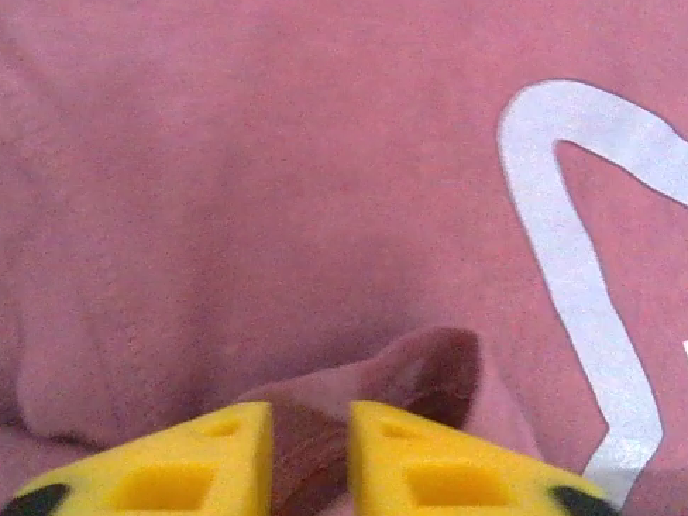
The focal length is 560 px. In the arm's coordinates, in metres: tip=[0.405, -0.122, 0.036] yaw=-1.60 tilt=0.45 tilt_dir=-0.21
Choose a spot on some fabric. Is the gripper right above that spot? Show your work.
Fabric: at (196, 150)
Where the gripper would land: (306, 421)
Error right in the image ≈ -0.019 m
Error up in the image ≈ 0.048 m
Image right, in the arm's axes = (cos(yaw), sin(yaw)) = (cos(-1.60), sin(-1.60)) = (-0.029, -1.000)
Image up, in the arm's axes = (-sin(yaw), cos(yaw)) = (1.000, -0.029)
Move = error right × image right + error up × image up = -0.019 × (-0.029, -1.000) + 0.048 × (1.000, -0.029) = (0.049, 0.018) m
New position = tip + move = (0.405, -0.122) + (0.049, 0.018) = (0.454, -0.104) m
Distance to move = √(0.049² + 0.018²) = 0.052 m
Lined up (within 0.02 m)? 0.052 ≥ 0.02, so no
